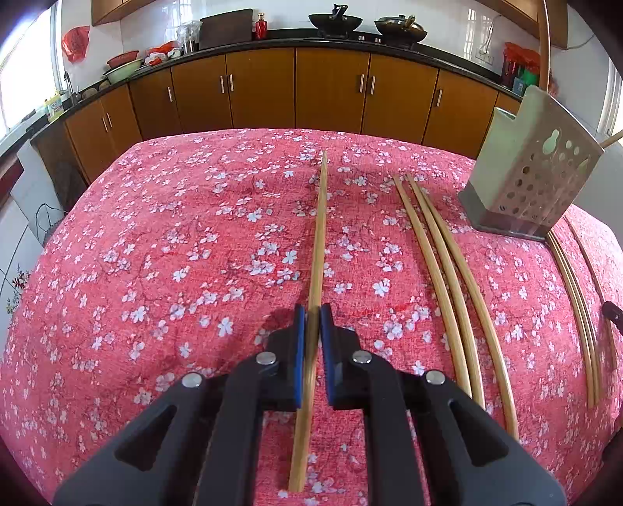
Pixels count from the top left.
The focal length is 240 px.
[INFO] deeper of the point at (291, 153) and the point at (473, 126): The point at (473, 126).
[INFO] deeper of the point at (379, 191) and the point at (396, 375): The point at (379, 191).
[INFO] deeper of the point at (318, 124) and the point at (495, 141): The point at (318, 124).
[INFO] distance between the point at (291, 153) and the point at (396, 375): 22.8 centimetres.
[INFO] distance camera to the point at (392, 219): 17.9 centimetres.
